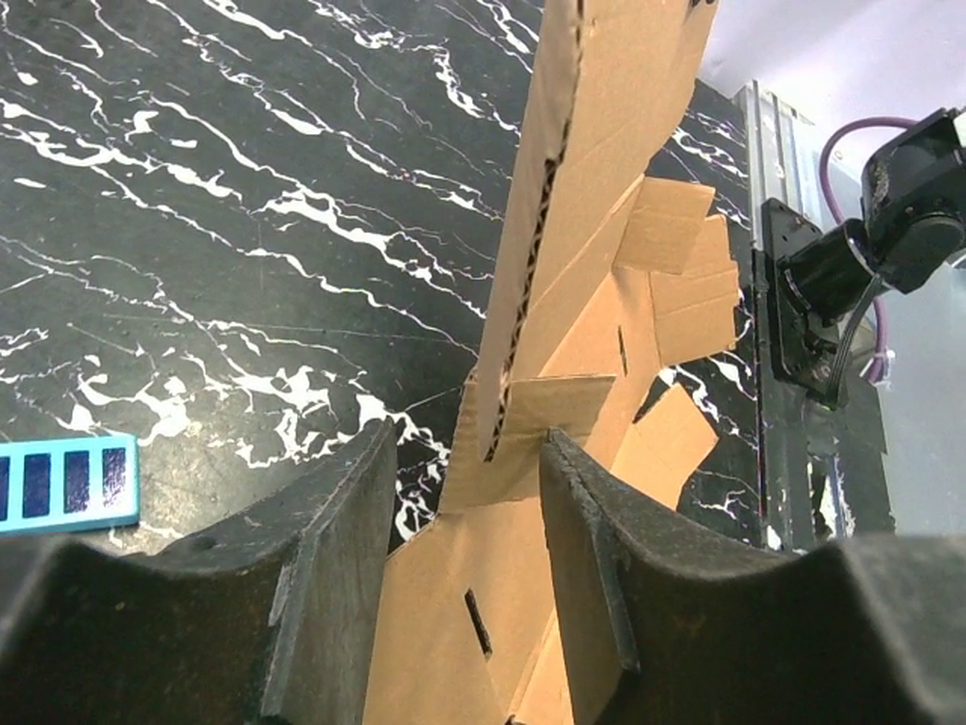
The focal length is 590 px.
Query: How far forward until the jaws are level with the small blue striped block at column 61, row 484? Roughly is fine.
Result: 1 cm from the fingertips.
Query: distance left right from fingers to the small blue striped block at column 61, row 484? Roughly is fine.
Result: About 13 cm left, I think.
